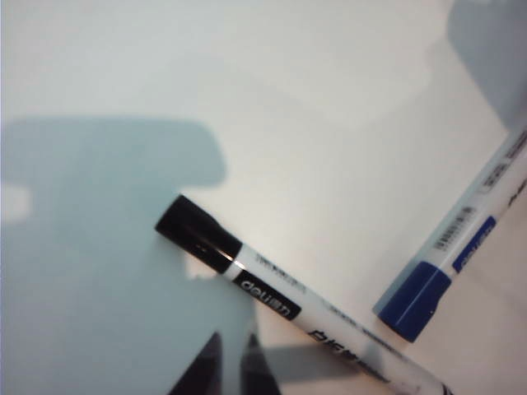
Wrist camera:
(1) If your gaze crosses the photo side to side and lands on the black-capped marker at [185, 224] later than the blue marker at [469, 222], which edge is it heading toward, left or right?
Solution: Left
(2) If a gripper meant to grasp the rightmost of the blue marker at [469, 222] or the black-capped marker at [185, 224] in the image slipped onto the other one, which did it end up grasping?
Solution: The black-capped marker
